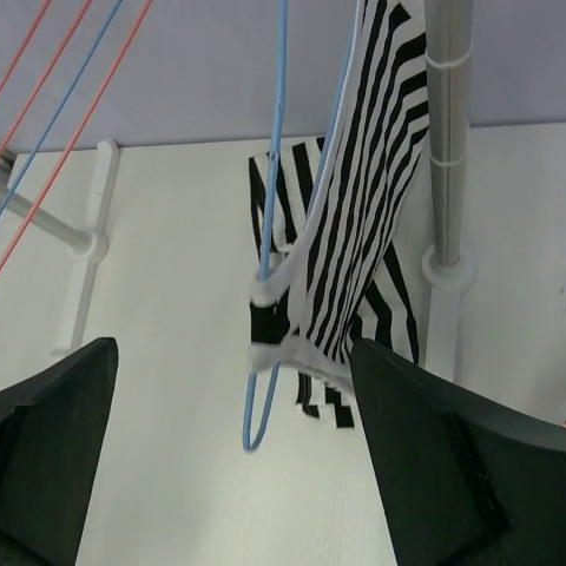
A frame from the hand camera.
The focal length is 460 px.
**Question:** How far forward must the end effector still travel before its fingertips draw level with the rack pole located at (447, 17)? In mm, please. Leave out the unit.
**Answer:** 139

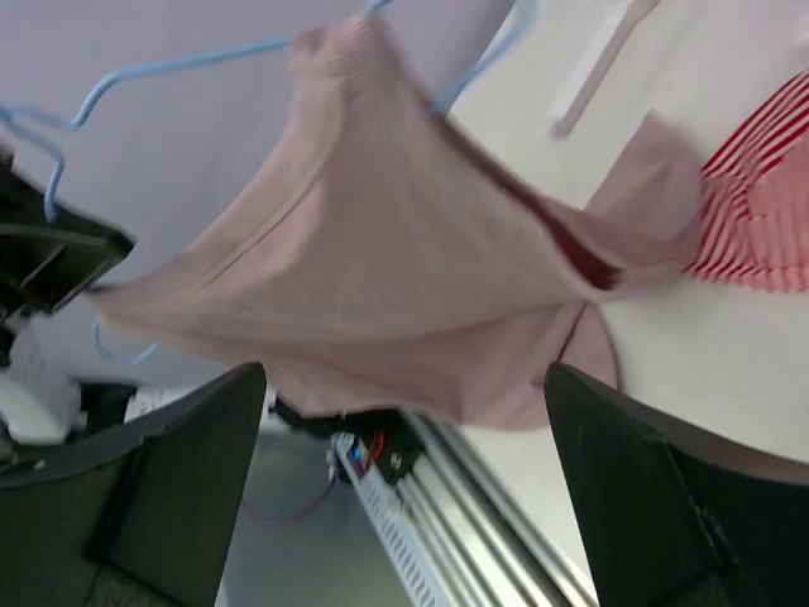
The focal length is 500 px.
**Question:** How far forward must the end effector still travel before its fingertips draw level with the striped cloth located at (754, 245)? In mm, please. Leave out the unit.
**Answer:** 200

